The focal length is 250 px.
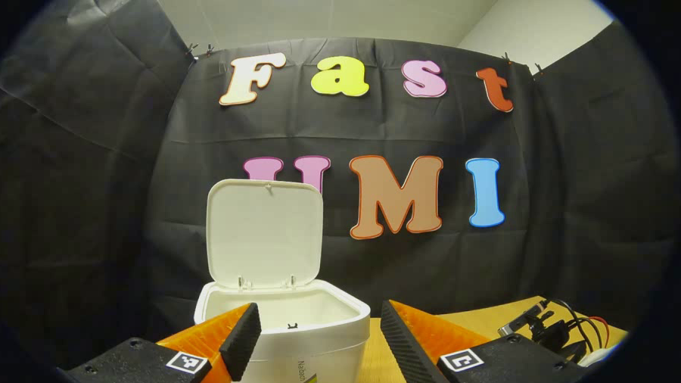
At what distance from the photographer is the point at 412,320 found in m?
0.113

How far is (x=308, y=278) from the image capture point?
36.9 cm

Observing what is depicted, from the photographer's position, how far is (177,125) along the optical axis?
0.764 m

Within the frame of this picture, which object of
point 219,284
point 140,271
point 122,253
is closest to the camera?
point 219,284

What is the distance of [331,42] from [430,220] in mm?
932

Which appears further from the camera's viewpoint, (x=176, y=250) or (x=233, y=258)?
(x=176, y=250)

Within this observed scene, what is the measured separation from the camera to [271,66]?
0.839 meters

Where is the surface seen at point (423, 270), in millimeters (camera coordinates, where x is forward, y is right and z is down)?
(726, 280, 297)

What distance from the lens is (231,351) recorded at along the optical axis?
8.1cm

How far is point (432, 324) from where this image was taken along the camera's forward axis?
0.104 m

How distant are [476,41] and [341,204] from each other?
7.066 ft

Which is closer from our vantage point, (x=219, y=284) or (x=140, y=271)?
(x=219, y=284)

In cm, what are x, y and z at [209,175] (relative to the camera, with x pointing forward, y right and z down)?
(74.9, -46.0, -6.2)

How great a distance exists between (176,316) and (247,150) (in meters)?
0.786

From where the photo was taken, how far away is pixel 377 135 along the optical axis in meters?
0.769

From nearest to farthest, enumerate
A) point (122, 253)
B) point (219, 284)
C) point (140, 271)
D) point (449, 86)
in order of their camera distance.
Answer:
point (219, 284), point (122, 253), point (140, 271), point (449, 86)

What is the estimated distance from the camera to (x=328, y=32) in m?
1.807

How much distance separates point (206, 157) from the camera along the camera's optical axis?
2.486 feet

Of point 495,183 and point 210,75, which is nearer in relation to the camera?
point 495,183

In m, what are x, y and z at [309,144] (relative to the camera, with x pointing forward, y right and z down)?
(0.761, -0.101, -0.172)

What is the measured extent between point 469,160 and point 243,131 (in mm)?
802

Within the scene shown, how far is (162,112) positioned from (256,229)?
797 mm

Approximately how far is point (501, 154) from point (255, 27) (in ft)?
7.394
